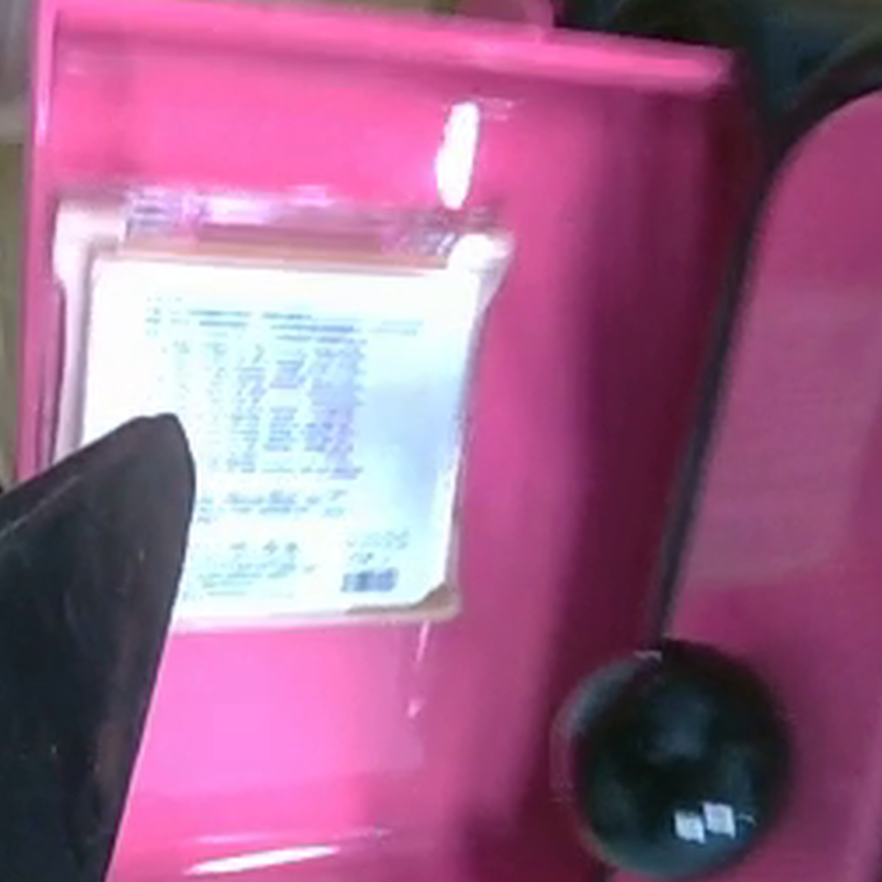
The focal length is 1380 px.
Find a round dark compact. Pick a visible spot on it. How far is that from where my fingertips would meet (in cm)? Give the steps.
Where the fingertips would meet: pixel (558, 445), depth ≈ 14.9 cm
Round dark compact: pixel (670, 736), depth ≈ 17.0 cm
Forward = object depth - fingertip depth = 17.0 - 14.9 = 2.1 cm
Right of the fingertips ≈ 1.3 cm
Down from the fingertips ≈ 3.9 cm
Straight-line distance = √(forward² + right² + down²) = √(2.1² + 1.3² + 3.9²) = 4.6 cm
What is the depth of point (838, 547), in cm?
17.1
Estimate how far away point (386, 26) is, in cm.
18.7
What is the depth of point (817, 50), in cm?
19.6
